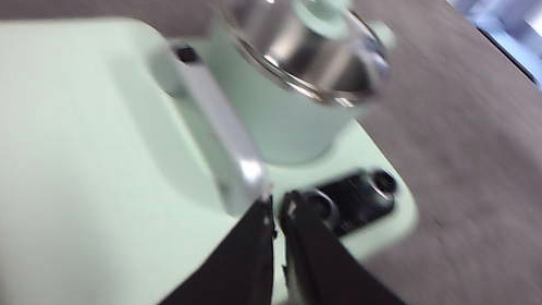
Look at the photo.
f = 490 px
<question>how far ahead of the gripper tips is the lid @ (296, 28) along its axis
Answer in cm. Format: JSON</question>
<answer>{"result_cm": 30.9}</answer>
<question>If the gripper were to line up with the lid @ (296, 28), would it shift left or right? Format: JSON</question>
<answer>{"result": "right"}</answer>
